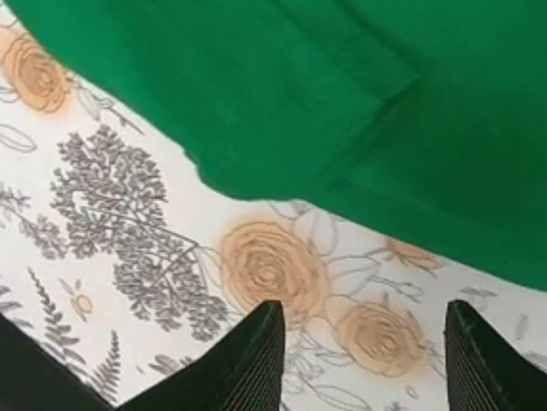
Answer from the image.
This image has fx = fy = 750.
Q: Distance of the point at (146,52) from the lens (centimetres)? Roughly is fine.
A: 21 cm
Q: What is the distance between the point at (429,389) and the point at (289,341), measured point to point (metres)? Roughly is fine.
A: 0.05 m
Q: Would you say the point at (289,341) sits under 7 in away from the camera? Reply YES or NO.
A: NO
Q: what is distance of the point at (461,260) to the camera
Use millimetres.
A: 205 mm
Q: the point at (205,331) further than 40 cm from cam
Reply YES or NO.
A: NO
